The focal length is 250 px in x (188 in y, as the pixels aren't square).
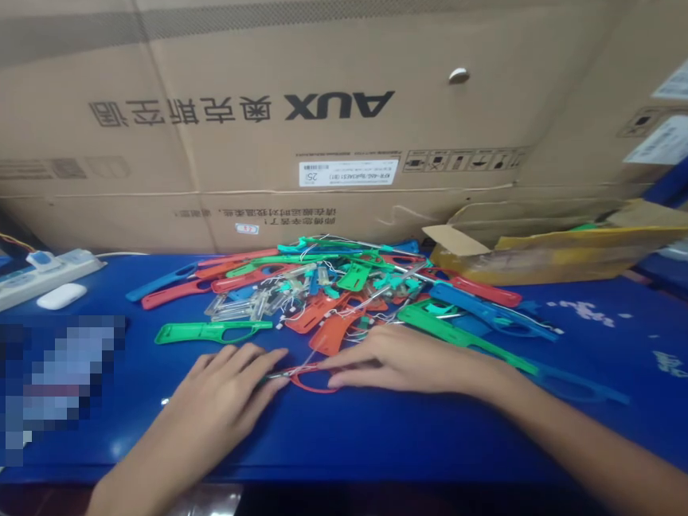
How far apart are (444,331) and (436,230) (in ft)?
0.666

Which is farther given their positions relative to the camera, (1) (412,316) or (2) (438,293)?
(2) (438,293)

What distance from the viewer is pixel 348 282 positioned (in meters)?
0.406

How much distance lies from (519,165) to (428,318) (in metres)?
0.329

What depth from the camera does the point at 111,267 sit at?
0.406 m

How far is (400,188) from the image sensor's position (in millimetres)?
433

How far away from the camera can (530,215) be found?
520mm

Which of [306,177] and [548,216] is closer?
[306,177]

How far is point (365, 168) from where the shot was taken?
0.393 meters

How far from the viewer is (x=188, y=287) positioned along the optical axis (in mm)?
376

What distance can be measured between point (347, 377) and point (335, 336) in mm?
69

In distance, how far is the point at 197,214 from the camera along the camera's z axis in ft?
1.336

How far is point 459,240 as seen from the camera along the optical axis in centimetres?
43.1

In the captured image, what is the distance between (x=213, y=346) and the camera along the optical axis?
0.998 feet

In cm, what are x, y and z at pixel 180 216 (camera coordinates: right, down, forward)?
(-29.3, -9.8, 40.4)

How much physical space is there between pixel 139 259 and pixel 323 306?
0.400 meters

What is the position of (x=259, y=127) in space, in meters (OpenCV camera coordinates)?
(-0.113, -0.231, 0.315)

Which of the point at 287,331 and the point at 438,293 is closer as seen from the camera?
the point at 287,331

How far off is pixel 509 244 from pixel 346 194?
0.788ft

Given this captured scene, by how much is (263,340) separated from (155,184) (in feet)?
1.185

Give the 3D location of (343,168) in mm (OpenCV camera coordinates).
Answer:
(-4, -178, 386)
